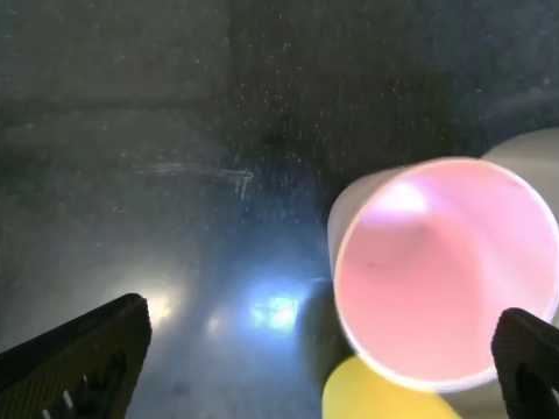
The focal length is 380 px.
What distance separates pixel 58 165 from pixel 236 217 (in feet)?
0.285

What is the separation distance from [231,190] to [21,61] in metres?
0.109

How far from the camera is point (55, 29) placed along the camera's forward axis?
17.5 centimetres

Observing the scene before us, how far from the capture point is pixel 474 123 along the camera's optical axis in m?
0.200

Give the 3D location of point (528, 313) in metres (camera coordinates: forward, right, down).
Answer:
(0.079, 0.055, 0.023)

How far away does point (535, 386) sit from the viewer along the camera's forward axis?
0.066 meters

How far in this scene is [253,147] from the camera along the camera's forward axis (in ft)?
0.628

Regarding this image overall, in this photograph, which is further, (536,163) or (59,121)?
(536,163)

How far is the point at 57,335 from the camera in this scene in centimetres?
7.6

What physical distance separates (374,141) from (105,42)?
0.138m

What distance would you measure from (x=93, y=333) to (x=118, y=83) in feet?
0.445

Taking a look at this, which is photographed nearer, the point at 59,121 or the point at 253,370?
the point at 59,121

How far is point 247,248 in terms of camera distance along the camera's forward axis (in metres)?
0.198

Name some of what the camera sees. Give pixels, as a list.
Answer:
- pink cup [444,274]

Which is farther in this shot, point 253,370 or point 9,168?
point 253,370

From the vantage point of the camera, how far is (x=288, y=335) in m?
0.206

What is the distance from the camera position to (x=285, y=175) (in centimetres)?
19.5

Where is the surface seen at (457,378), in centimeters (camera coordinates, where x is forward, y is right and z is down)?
(12.6, 6.2, 5.9)
